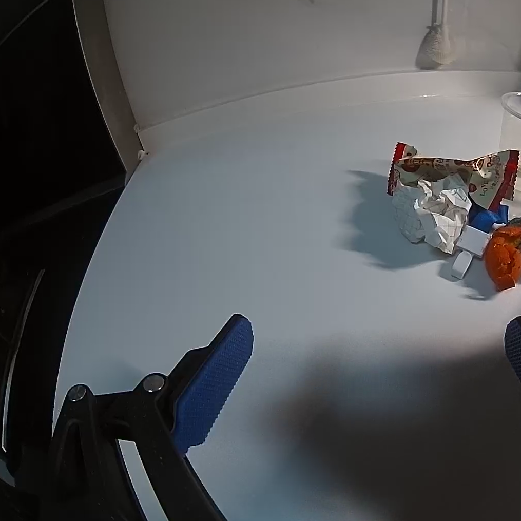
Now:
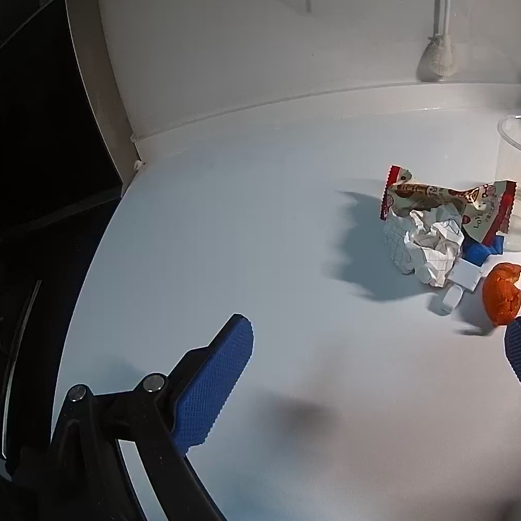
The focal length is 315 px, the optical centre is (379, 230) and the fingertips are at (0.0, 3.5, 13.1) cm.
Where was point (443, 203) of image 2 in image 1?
[449, 174]
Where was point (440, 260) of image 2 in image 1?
[449, 226]
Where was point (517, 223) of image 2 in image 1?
[519, 197]
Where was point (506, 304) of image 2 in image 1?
[504, 267]
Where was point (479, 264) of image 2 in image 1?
[486, 231]
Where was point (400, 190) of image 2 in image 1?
[406, 164]
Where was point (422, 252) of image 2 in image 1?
[432, 217]
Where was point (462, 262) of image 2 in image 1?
[469, 229]
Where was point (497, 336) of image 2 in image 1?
[500, 302]
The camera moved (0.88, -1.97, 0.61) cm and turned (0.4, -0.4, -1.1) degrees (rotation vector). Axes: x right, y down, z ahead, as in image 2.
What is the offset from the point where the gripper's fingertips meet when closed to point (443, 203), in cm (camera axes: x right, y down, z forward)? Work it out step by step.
In image 1: (449, 174)
Lens distortion: too large to triangulate
Depth: about 21.6 cm
Right of the camera = (x - centre x) * depth / focal length = (443 - 379) * 21.6 / 315 = 4.4 cm
Down from the camera = (y - centre y) * depth / focal length = (203 - 230) * 21.6 / 315 = -1.9 cm
From the fingertips = (right, down, depth) - fingertips = (4.4, -1.9, 21.6) - (0.0, 3.5, 13.1) = (4.4, -5.4, 8.5) cm
Between the fingers? no
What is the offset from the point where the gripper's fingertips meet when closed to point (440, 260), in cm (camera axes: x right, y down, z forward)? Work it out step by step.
In image 1: (449, 226)
Lens distortion: small
Corrected for the turn = (449, 226) rotated by (-0.4, 0.4, 1.1) degrees = (451, 230)
Parallax in y = 230 - 260 = -30 px
Pixels from centre = 230 - 230 = 0 px
Depth = (focal length * move down - pixels from centre * move ahead) / parallax = (315 * (-1.97) - 0 * 0.61) / (-30) = (-620.55 - 0) / (-30) = -620.55 / (-30) = 20.7 cm
Right of the camera = (x - centre x) * depth / focal length = (440 - 379) * 20.7 / 315 = 4.0 cm
Down from the camera = (y - centre y) * depth / focal length = (260 - 230) * 20.7 / 315 = 2.0 cm
From the fingertips = (right, down, depth) - fingertips = (4.0, 2.0, 20.7) - (0.0, 3.5, 13.1) = (4.0, -1.5, 7.6) cm
Between the fingers? no
